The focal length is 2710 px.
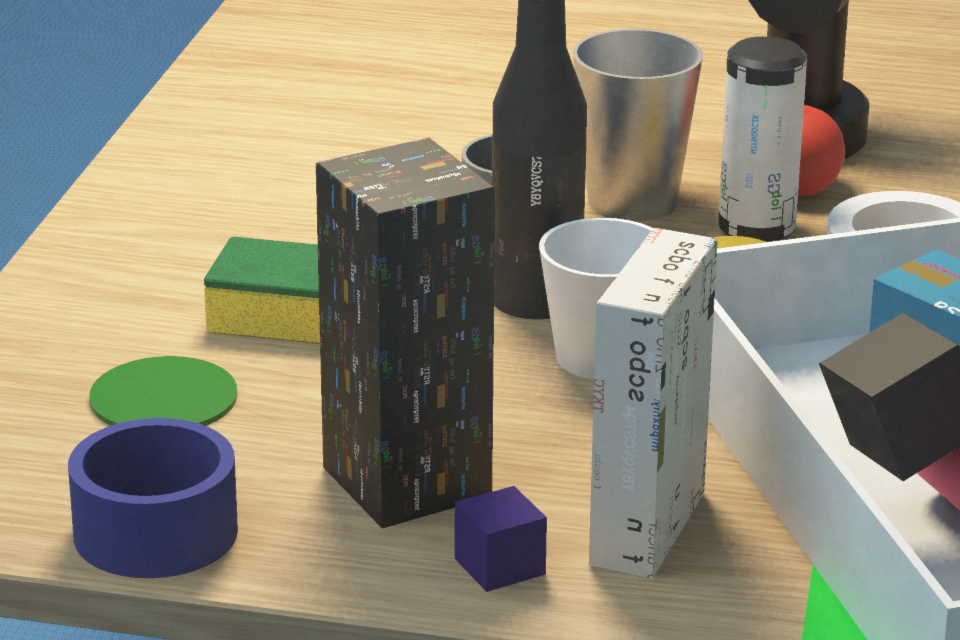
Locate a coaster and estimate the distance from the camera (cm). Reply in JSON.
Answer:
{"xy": [164, 391], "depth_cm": 165.6}

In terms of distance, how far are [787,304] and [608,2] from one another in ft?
1.985

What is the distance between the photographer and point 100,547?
1.482 metres

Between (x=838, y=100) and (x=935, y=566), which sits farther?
(x=838, y=100)

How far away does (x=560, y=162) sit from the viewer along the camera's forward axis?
170.1 centimetres

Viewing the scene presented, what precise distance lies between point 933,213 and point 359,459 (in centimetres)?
51.7

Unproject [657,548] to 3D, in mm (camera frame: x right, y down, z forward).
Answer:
(97, 125, 1482)

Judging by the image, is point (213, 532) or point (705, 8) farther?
point (705, 8)

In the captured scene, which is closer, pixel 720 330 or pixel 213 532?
pixel 213 532

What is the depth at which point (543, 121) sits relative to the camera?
1685 millimetres

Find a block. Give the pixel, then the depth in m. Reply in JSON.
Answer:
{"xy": [898, 395], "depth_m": 1.444}

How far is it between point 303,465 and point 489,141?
0.329 metres

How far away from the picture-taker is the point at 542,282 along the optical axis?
173.8 cm

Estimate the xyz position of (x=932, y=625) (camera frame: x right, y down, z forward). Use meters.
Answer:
(0.225, 0.152, 1.347)

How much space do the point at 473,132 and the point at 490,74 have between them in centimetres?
11.1

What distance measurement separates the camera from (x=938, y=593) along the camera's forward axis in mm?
1338

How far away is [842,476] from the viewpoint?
1.438m

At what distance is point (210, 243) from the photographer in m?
1.844

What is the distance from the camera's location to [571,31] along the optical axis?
2186mm
